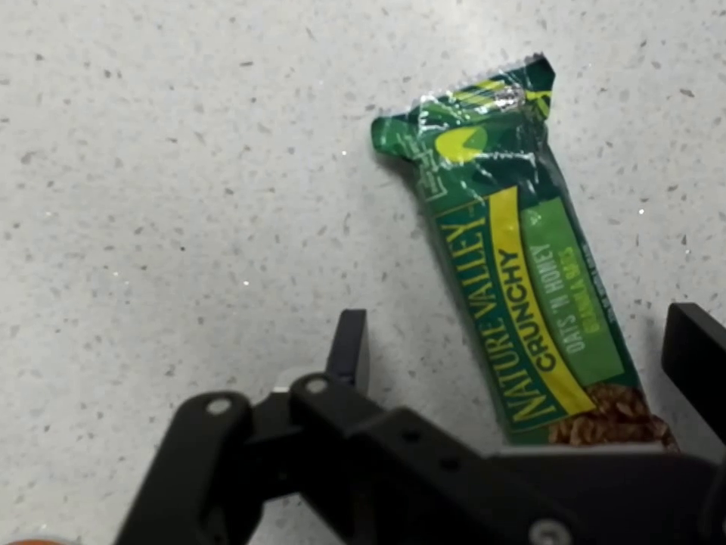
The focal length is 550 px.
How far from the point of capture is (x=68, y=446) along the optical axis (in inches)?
7.68

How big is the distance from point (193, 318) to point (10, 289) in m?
0.060

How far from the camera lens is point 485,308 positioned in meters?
0.150

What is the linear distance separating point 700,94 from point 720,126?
0.011 meters

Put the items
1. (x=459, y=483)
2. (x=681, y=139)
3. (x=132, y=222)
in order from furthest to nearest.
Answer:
(x=132, y=222), (x=681, y=139), (x=459, y=483)

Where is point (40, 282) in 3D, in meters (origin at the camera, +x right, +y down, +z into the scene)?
(-0.104, 0.003, 0.189)

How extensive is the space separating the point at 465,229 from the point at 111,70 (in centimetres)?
12.0

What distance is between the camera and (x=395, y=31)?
16.6 cm

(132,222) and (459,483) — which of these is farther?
(132,222)

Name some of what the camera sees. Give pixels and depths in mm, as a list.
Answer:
- white speckled counter (151, 228): 182 mm

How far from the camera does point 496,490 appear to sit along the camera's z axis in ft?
0.246

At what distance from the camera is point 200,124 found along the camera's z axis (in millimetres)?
176

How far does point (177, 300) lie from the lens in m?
0.185

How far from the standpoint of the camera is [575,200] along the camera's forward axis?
16.6 cm

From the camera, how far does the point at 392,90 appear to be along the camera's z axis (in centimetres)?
16.9

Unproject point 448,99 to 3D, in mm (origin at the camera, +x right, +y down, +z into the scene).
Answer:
(25, -49, 156)

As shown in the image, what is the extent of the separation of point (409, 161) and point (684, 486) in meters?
0.105
